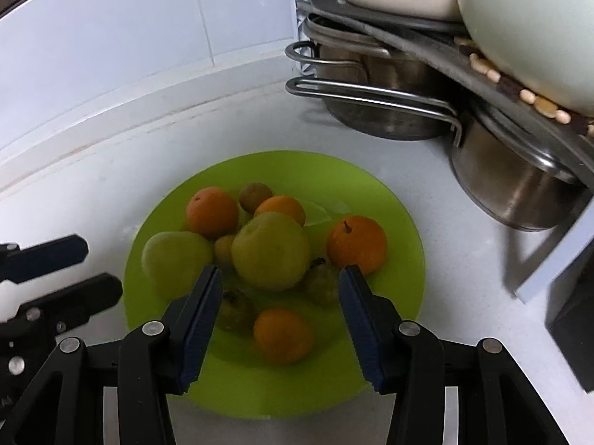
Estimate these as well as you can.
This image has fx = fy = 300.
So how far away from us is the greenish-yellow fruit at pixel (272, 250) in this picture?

16.9cm

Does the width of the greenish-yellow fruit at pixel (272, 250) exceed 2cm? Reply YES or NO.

YES

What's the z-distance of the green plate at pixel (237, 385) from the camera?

14.5cm

